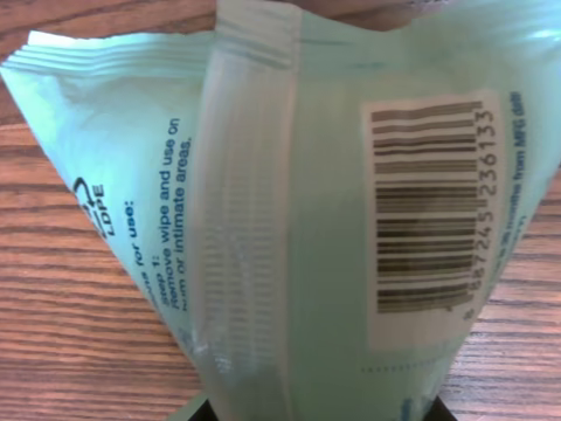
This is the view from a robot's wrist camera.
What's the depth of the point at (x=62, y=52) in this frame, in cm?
Around 8.9 centimeters.
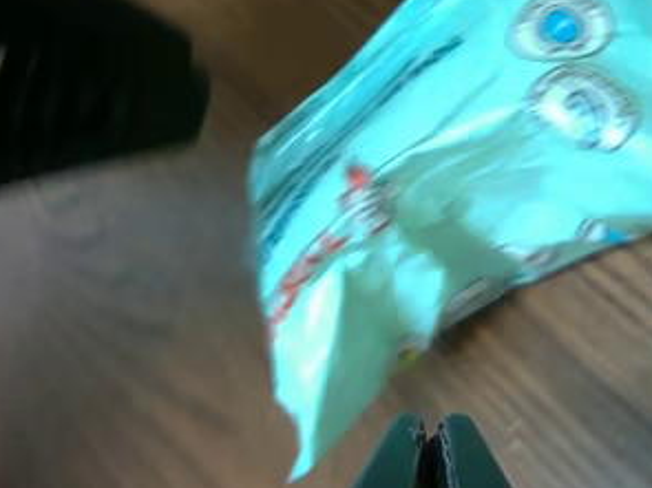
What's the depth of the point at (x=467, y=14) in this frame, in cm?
Around 11.0 centimeters.
